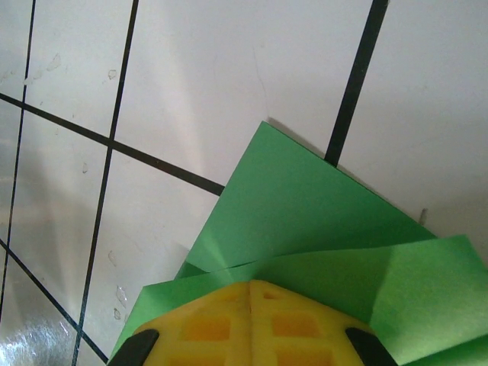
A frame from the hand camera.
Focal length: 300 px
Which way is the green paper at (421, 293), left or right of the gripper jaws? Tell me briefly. Right, I think.
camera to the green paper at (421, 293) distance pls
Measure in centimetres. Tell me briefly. 6.7 cm from the camera.
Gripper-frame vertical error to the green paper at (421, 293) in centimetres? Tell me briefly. You need 2.1 cm up.
